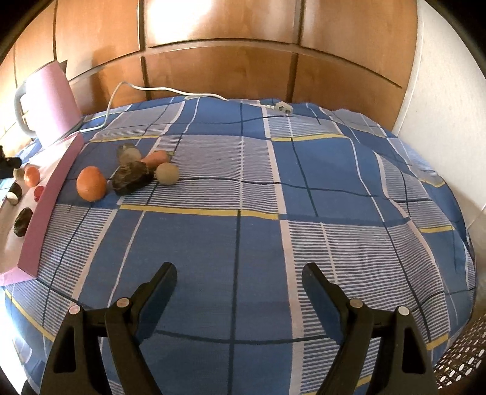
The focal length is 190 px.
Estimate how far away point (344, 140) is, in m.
0.232
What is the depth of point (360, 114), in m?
0.390
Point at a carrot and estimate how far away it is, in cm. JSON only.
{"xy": [156, 158], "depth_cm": 20.0}
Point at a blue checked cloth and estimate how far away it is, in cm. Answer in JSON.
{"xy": [273, 213], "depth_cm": 17.1}
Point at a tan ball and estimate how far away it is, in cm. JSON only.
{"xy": [167, 173], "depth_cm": 18.0}
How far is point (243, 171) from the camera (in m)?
0.211
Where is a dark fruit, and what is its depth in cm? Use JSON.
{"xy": [132, 181], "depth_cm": 16.7}
